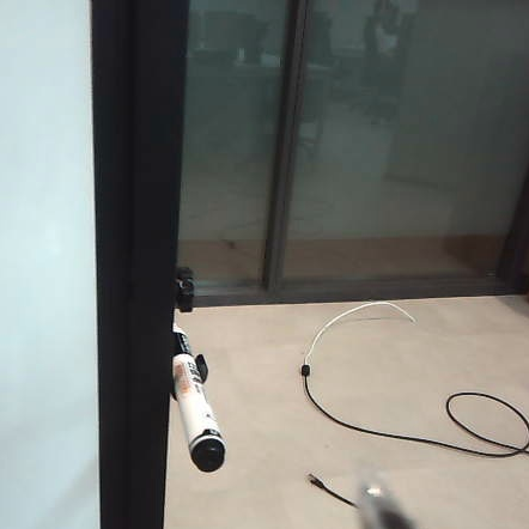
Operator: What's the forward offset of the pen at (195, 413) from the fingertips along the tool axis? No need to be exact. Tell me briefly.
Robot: 120 mm more.
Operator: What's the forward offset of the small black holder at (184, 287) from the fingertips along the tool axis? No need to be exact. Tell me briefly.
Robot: 165 mm more.
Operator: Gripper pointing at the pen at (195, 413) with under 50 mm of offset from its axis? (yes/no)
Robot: no
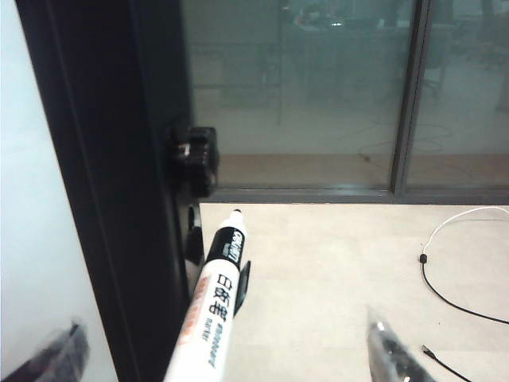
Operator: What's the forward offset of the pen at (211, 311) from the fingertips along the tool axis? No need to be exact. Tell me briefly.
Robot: 15 mm more.
